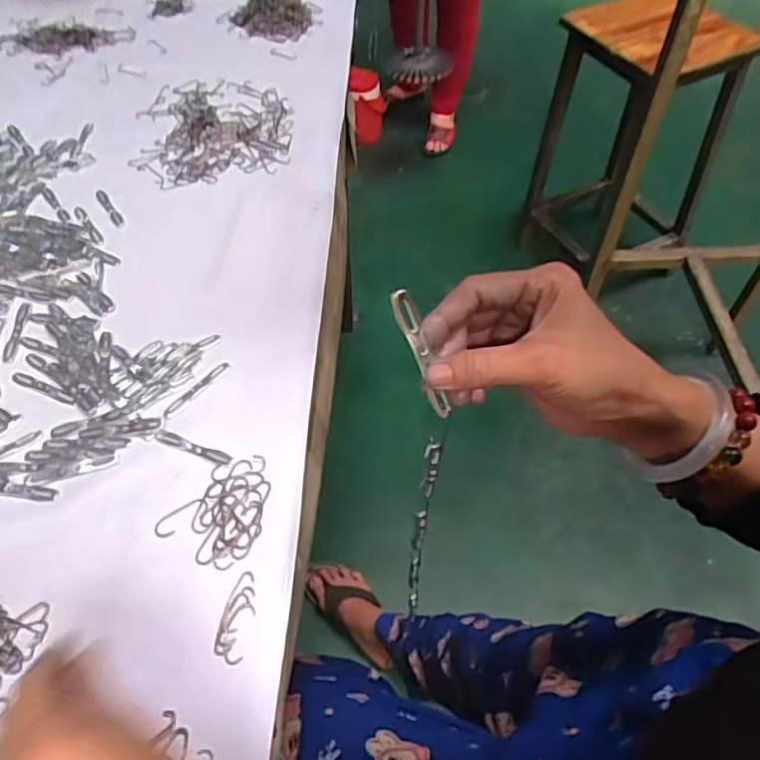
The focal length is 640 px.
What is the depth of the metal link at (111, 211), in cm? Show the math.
Edge pixels: (97, 190), (122, 226)
Actual size ≈ 4.7 cm
Apparent size = sqrt((122 - 97)^2 + (226 - 190)^2) = 44 px
Distance from the camera = focal length * actual size / apparent size = 640 * 4.7 / 44 = 68.4 cm
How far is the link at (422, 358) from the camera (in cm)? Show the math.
Edge pixels: (396, 290), (447, 417)
Actual size ≈ 6.6 cm
Apparent size = sqrt((447 - 396)^2 + (417 - 290)^2) = 137 px
Distance from the camera = focal length * actual size / apparent size = 640 * 6.6 / 137 = 30.8 cm
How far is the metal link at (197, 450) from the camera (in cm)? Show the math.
Edge pixels: (154, 433), (229, 462)
Actual size ≈ 6.4 cm
Apparent size = sqrt((229 - 154)^2 + (462 - 433)^2) = 80 px
Distance from the camera = focal length * actual size / apparent size = 640 * 6.4 / 80 = 51.2 cm
